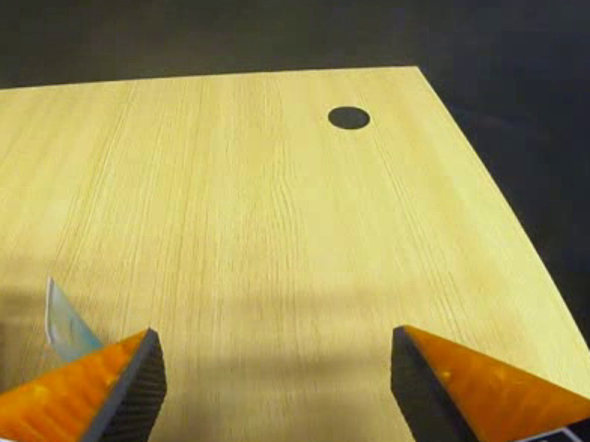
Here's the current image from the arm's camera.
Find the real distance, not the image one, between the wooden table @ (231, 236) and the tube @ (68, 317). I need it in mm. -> Around 195 mm.
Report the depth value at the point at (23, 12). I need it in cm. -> Around 52.5 cm.
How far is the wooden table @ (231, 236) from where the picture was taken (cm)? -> Depth: 45.6 cm.
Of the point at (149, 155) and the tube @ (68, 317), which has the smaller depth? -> Looks like the tube @ (68, 317).
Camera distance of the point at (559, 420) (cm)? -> That's 9.6 cm.
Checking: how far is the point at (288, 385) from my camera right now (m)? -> It's roughly 0.351 m from the lens.
